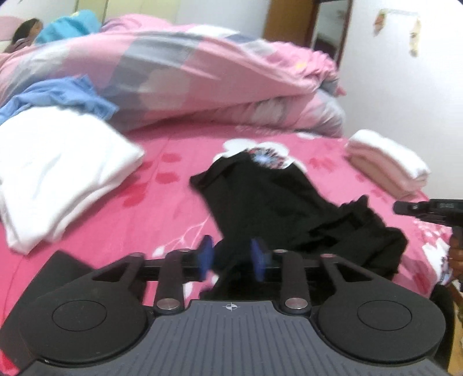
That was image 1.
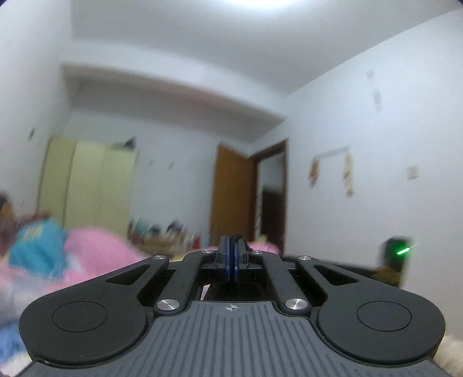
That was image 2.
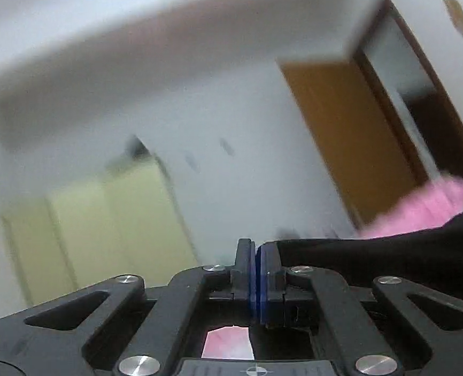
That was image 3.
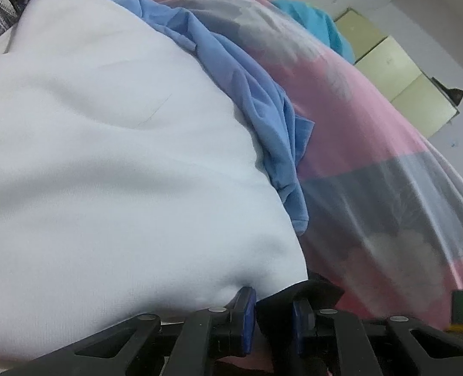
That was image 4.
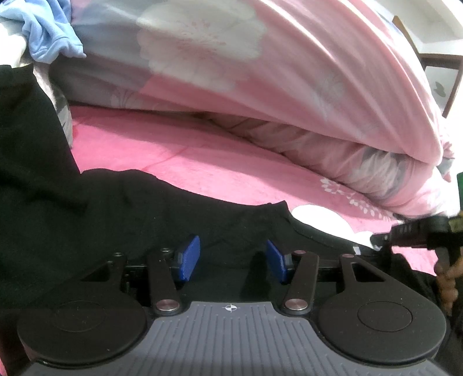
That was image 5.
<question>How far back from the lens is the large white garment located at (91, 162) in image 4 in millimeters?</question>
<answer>113 millimeters</answer>
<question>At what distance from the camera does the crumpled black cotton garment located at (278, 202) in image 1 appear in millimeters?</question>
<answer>376 millimeters</answer>
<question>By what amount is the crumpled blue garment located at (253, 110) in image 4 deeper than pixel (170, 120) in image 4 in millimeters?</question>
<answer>79 millimeters</answer>
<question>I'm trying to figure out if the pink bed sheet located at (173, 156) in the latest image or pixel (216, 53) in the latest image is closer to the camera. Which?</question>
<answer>Pixel (216, 53) in the latest image</answer>
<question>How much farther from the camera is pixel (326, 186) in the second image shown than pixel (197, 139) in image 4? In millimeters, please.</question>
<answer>1703 millimeters</answer>
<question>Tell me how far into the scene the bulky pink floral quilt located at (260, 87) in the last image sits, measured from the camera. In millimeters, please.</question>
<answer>198 millimeters</answer>
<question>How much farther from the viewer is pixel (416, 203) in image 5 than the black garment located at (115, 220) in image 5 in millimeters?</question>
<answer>261 millimeters</answer>
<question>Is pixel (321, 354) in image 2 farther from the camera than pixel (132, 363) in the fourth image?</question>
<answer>No</answer>
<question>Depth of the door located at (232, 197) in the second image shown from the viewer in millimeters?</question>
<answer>2743 millimeters</answer>
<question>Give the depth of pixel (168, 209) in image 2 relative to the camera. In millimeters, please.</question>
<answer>2596 millimeters</answer>
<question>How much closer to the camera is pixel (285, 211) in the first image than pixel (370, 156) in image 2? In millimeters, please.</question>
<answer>1118 millimeters</answer>
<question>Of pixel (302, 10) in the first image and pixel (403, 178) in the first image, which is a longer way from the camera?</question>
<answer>Pixel (302, 10) in the first image</answer>
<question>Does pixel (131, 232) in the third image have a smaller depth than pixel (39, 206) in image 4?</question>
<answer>No</answer>
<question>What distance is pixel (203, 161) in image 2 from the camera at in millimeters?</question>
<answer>2874 millimeters</answer>
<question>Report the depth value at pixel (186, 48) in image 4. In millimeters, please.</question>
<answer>254 millimeters</answer>
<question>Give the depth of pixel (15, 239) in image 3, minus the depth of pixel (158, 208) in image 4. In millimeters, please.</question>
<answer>2052 millimeters</answer>
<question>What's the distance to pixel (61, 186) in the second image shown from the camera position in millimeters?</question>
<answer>1673 millimeters</answer>
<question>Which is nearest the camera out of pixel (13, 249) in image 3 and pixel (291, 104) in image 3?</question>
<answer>Pixel (13, 249) in image 3</answer>
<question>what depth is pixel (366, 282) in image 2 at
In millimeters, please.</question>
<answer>64 millimeters</answer>
